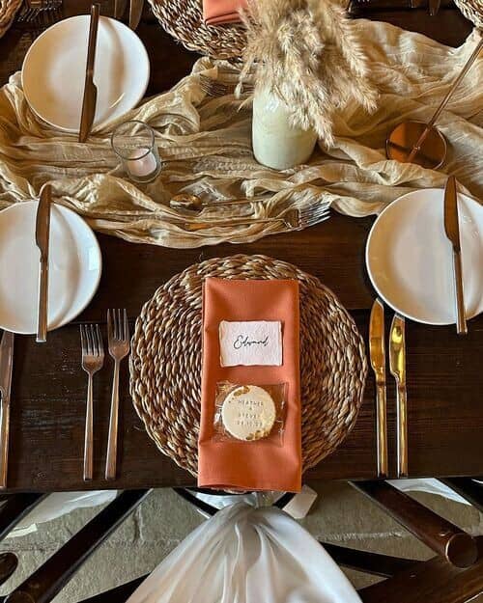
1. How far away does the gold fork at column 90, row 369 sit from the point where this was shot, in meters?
1.235 m
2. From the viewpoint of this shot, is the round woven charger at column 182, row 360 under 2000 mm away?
Yes
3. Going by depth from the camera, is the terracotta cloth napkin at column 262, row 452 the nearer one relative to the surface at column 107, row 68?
Yes
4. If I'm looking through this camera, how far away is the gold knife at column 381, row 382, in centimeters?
122.9 cm
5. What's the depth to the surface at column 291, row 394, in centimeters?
119.5 cm
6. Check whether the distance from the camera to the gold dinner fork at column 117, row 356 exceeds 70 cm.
Yes
